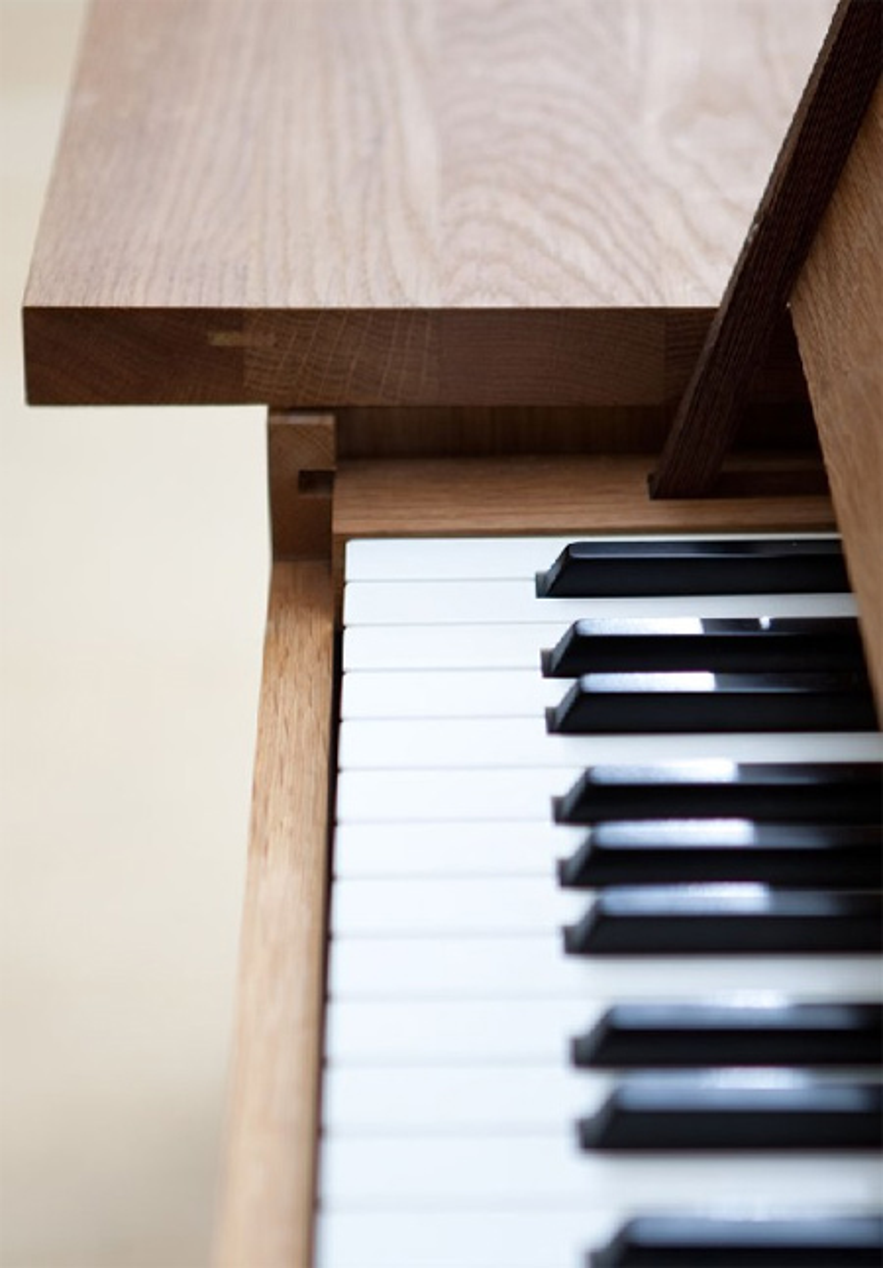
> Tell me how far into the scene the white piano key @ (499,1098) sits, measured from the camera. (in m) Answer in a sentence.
The white piano key @ (499,1098) has a depth from the camera of 0.623 meters.
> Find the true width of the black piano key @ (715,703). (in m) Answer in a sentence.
In reality, the black piano key @ (715,703) is 0.013 meters wide.
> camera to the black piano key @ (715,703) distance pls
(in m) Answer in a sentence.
The depth of the black piano key @ (715,703) is 0.698 meters.
